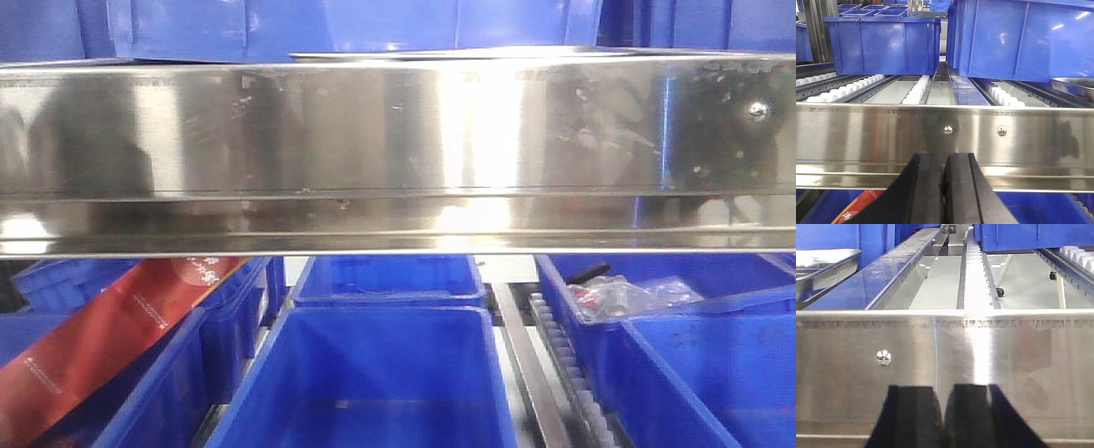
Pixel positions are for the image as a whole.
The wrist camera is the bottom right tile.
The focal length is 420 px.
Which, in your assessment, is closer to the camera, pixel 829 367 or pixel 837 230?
pixel 829 367

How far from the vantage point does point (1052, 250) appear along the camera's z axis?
28.48 inches

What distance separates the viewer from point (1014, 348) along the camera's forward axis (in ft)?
0.777

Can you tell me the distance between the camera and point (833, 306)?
0.286m

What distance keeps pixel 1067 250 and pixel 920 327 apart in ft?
1.675

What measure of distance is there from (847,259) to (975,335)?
10.79 inches

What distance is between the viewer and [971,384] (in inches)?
9.25

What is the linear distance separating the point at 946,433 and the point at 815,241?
0.463 metres

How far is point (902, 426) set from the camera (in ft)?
0.319

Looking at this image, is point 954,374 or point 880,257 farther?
point 880,257

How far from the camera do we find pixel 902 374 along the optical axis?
0.796ft

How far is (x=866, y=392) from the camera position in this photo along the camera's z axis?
0.806 ft

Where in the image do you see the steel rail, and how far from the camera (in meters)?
[1074,363], 0.237 meters

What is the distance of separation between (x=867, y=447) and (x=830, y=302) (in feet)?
0.722

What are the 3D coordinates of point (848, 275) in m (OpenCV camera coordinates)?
(-0.107, -0.067, 0.461)

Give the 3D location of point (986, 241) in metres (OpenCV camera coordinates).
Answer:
(0.072, -0.161, 0.712)

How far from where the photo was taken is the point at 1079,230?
2.276 ft
